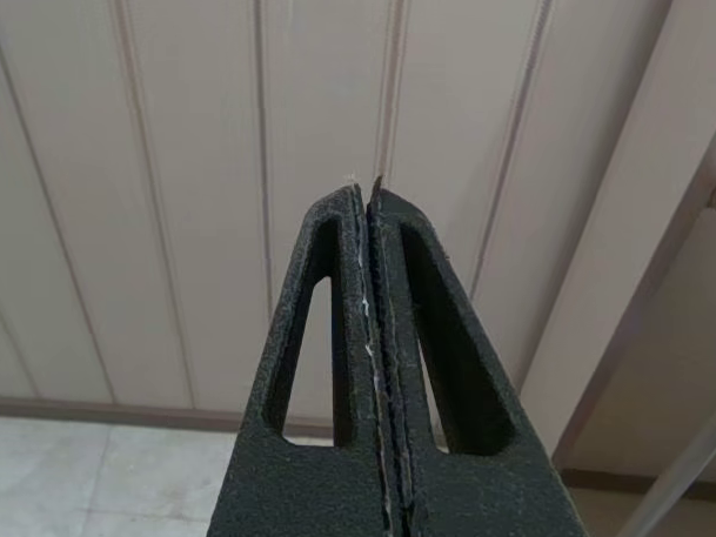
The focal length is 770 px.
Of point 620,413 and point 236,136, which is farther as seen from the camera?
point 620,413

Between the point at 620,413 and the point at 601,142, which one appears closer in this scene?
the point at 601,142

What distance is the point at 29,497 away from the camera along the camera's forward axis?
986 millimetres

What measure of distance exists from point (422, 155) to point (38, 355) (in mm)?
576

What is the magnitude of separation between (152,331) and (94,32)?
0.42 metres

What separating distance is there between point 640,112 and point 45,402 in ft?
2.77

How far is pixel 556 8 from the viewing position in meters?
0.61

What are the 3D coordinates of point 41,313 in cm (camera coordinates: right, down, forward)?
(-38.3, 5.4, 90.3)

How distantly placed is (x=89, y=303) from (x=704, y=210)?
656mm

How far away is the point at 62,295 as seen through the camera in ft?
2.88

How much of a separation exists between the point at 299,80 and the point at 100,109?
18.5cm

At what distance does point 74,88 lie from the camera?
0.66 metres

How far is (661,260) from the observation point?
1.851 feet

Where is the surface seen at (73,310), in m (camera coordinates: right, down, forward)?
(-0.342, 0.051, 0.900)

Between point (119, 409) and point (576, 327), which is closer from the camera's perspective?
point (576, 327)

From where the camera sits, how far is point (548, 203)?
0.77 metres

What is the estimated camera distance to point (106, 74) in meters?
0.65

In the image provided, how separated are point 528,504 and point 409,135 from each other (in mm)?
643

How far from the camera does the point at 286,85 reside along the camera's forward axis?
26.05 inches

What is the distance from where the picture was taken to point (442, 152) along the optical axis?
718 millimetres

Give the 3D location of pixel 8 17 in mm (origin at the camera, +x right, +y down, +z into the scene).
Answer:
(-289, -209, 607)
